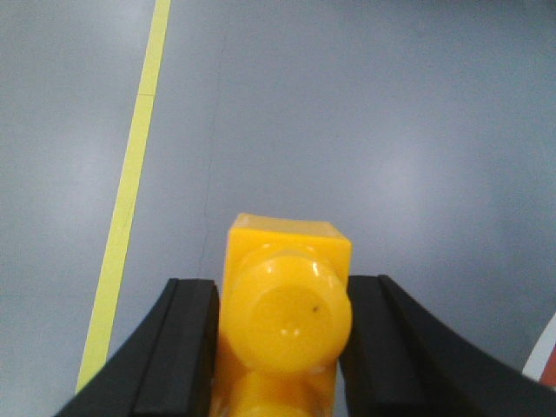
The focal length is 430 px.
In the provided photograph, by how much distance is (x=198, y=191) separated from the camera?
1265 mm

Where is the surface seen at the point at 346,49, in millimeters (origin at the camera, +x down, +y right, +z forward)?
(-554, 264, 1641)

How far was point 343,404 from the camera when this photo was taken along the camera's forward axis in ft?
1.442

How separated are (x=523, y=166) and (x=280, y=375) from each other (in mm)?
1629

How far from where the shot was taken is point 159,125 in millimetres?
1361

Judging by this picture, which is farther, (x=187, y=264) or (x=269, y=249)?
(x=187, y=264)

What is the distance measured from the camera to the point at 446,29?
1773 millimetres

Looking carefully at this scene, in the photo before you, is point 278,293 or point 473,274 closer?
point 278,293

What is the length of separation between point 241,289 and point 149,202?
3.897 ft

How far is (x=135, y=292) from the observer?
1103 millimetres

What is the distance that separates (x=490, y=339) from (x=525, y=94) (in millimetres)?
986

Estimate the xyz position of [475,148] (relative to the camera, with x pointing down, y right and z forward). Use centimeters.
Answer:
(-16.3, 68.4, 149.0)

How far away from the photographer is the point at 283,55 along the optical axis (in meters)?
1.586

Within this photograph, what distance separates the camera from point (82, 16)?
153.3 cm

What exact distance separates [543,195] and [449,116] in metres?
0.400

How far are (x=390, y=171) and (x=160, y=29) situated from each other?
0.957 m

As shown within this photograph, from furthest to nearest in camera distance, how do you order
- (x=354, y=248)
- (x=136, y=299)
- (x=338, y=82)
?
1. (x=338, y=82)
2. (x=354, y=248)
3. (x=136, y=299)

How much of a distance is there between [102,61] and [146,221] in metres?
0.619

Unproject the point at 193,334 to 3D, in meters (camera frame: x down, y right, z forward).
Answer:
(0.030, -0.018, 0.093)

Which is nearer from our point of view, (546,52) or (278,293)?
(278,293)

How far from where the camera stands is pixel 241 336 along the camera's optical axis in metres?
0.089

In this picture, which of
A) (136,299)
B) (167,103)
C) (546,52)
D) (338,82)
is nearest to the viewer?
(136,299)

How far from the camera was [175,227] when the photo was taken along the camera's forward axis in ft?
3.942
